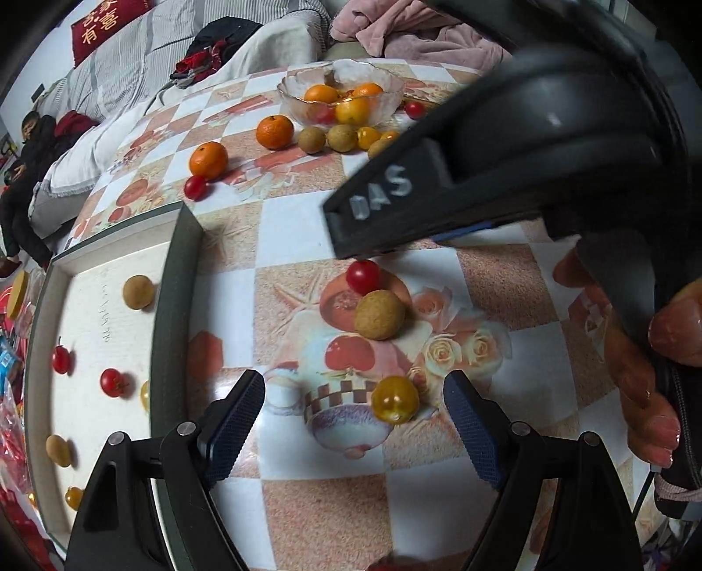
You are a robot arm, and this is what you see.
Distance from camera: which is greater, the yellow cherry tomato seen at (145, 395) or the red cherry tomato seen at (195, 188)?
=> red cherry tomato
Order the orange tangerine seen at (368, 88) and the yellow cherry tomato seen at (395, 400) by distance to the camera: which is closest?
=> yellow cherry tomato
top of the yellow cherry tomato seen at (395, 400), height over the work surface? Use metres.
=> 0.019
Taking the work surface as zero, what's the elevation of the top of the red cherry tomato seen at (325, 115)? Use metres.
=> 0.039
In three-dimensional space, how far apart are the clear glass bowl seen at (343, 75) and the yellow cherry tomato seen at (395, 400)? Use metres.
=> 0.343
